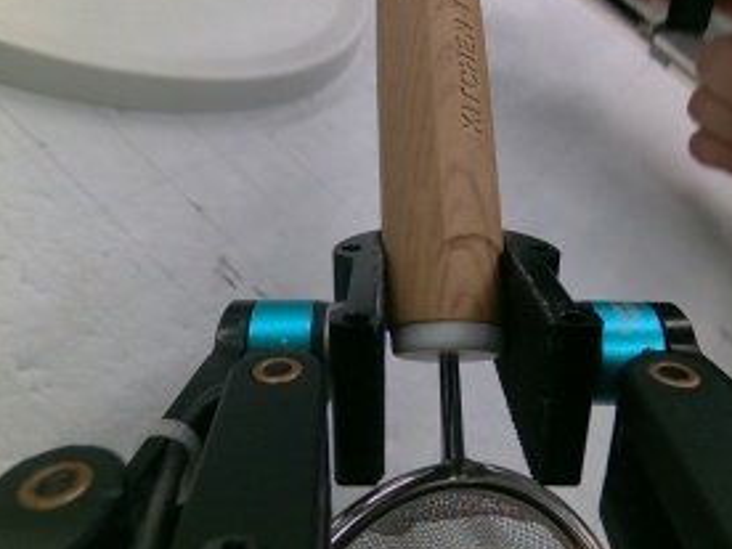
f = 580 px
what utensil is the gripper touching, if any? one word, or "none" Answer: strainer
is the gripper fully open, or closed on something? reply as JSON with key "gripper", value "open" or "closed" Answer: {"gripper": "closed"}
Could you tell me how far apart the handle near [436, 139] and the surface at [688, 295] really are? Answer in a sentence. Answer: I'd say 19.8 cm.
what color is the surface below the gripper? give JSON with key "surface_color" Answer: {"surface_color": "white"}
